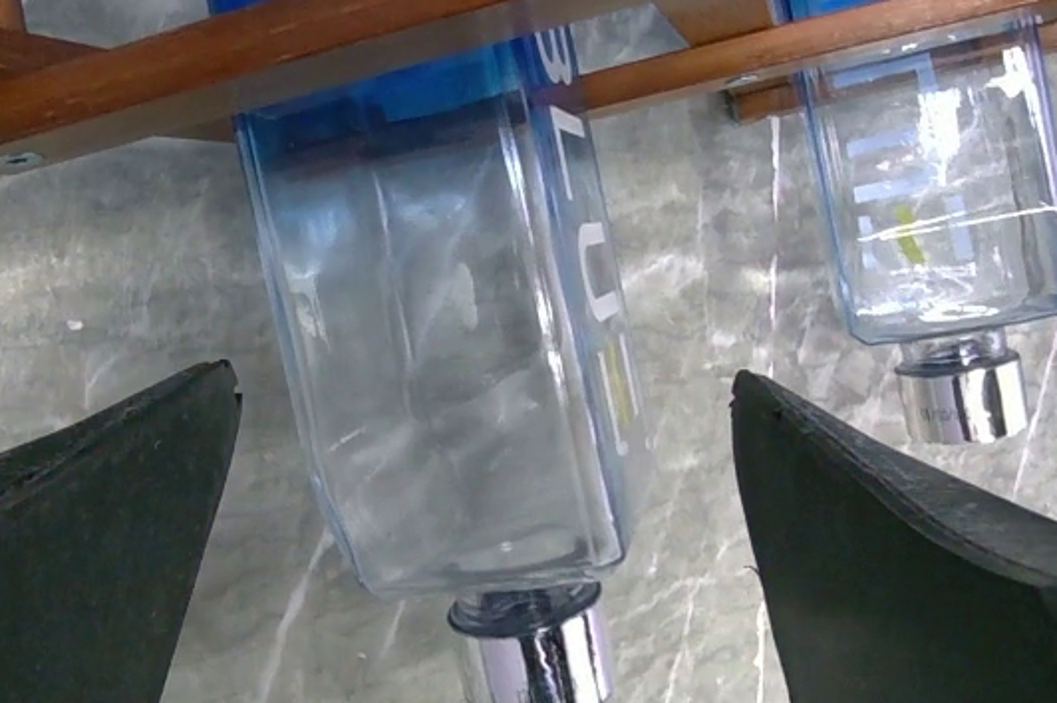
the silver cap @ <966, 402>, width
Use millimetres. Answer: ~23 mm
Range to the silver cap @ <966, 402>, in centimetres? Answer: ~24.3 cm
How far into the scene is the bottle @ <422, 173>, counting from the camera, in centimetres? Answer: ~15.6 cm
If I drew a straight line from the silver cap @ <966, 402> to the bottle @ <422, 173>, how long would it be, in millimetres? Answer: ~177 mm
